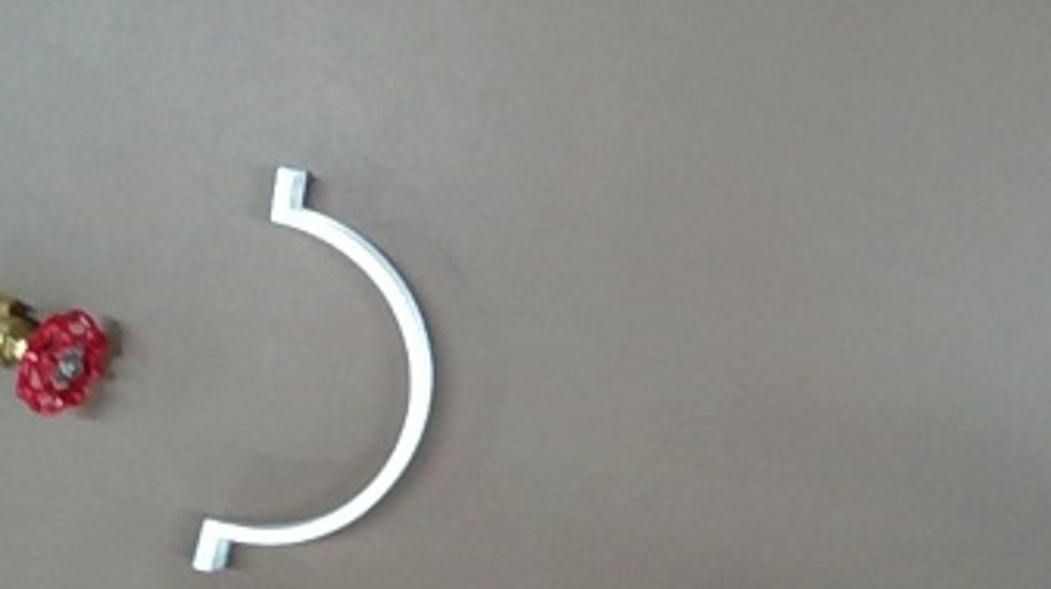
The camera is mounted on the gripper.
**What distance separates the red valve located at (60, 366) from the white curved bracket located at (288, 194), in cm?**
13.3 cm

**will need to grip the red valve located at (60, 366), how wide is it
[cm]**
roughly 4.0 cm

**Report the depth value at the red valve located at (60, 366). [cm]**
Approximately 56.4 cm.

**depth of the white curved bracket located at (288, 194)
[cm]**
Roughly 56.4 cm from the viewpoint.

